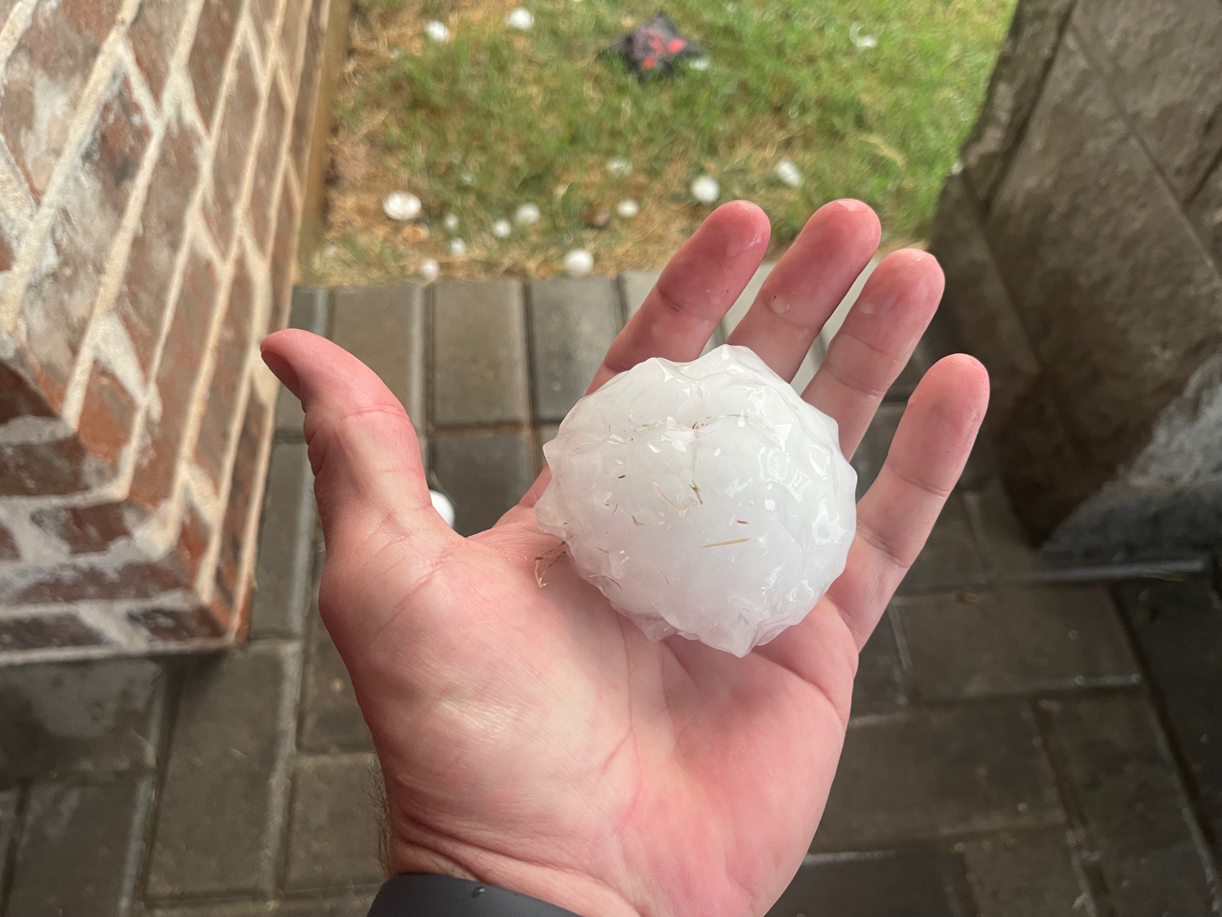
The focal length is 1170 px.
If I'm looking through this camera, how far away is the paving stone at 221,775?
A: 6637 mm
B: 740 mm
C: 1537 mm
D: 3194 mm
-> B
